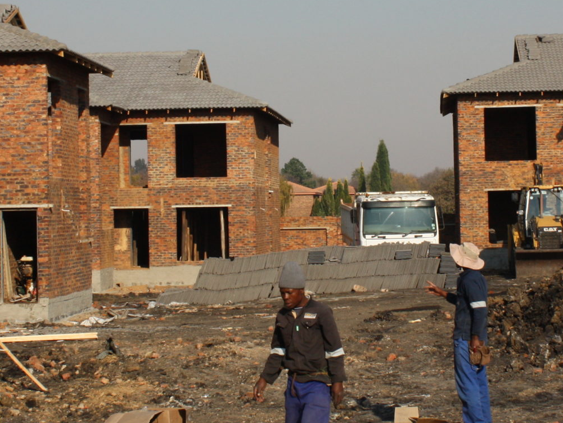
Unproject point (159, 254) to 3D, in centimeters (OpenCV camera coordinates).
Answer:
(-381, 132, 3125)

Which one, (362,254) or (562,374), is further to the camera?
(362,254)

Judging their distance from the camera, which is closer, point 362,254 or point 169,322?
point 169,322

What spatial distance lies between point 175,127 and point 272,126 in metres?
5.07

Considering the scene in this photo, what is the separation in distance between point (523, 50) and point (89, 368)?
25008 millimetres

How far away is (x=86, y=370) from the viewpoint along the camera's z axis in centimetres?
1382

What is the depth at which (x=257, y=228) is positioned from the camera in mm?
31678

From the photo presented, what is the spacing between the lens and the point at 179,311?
24.5 metres

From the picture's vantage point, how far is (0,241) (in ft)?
71.2

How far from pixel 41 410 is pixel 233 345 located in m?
5.68

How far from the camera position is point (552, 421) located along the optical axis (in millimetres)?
10135

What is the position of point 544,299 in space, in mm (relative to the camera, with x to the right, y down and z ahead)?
(4474, 1494, 16497)

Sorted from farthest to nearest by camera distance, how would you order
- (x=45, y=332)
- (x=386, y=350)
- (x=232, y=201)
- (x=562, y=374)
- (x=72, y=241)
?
(x=232, y=201), (x=72, y=241), (x=45, y=332), (x=386, y=350), (x=562, y=374)

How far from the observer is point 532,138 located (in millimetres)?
35795

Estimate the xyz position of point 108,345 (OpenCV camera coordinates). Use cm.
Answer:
(-261, 201, 1531)

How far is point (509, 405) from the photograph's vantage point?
11.4 m

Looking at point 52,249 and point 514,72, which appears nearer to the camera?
point 52,249

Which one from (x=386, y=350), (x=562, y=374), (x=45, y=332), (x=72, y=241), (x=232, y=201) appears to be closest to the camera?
(x=562, y=374)

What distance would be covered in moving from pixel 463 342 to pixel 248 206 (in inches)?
864

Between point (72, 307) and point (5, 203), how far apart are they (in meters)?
2.84

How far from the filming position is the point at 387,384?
1308 centimetres

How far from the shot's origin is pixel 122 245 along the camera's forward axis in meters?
32.2

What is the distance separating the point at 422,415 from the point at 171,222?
829 inches
